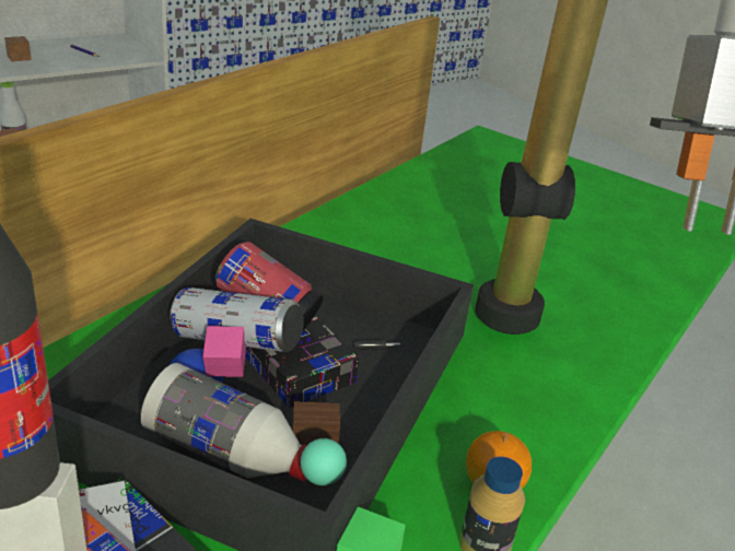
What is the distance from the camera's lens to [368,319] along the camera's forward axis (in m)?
0.979

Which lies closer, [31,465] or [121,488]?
[31,465]

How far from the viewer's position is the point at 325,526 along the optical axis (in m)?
0.618

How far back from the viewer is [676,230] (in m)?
1.279

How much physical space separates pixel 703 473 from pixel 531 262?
1.130m

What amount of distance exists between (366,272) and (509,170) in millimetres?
211

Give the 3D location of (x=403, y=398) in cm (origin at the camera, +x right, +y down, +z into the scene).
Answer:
(3.4, 11.7, 75.1)

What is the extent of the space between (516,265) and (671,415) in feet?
4.008

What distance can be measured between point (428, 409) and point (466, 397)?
51 millimetres

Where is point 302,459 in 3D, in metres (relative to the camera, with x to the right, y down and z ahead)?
(-0.056, 0.159, 0.683)

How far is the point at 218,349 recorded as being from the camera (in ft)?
2.521

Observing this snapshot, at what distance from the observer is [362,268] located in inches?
38.35

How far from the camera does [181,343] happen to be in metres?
0.903

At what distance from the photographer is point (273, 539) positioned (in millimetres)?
651

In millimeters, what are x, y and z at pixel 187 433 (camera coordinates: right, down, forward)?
(-162, 142, 714)

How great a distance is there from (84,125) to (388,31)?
26.14 inches

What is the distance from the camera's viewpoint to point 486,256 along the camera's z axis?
3.761ft

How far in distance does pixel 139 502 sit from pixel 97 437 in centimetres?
6.6

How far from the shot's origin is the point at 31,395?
437 mm
